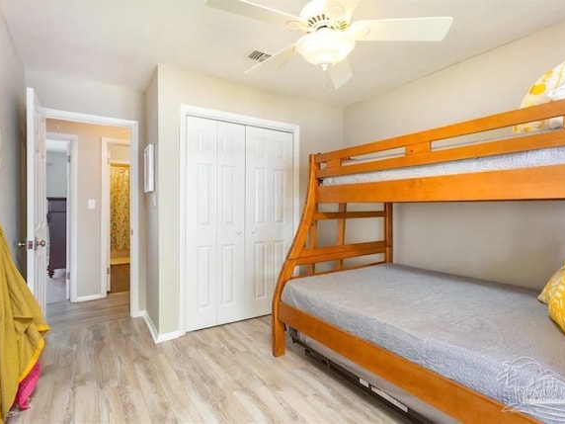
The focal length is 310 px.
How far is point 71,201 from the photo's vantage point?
3738mm

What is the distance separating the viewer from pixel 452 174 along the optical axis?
1524 mm

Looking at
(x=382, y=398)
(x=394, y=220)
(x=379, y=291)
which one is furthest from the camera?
(x=394, y=220)

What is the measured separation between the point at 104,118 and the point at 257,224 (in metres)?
1.80

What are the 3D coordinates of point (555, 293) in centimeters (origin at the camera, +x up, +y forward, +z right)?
(-38, 141, 128)

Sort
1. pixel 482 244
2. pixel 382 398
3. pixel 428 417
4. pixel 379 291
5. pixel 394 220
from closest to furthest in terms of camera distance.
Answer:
pixel 428 417
pixel 382 398
pixel 379 291
pixel 482 244
pixel 394 220

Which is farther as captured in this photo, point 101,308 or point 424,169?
point 101,308

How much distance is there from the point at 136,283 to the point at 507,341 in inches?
124

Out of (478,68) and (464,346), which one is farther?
(478,68)

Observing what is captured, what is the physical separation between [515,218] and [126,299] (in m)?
4.10

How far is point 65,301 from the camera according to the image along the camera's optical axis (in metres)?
3.75

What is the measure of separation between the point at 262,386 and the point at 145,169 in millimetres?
2163

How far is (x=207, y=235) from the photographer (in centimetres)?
292

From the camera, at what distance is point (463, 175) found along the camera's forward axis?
1.47 meters

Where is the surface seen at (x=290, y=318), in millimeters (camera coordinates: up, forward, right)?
(-738, 2126, 59)

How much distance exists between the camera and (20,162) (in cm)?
258

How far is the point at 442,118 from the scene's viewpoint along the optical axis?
8.91ft

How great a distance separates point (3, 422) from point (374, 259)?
302 cm

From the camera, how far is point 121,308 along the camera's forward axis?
349 centimetres

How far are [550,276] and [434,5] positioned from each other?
1.92m

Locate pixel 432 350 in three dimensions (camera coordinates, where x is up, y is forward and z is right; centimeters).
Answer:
(-57, 125, 62)

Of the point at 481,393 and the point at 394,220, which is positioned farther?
the point at 394,220

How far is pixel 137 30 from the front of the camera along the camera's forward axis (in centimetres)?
212
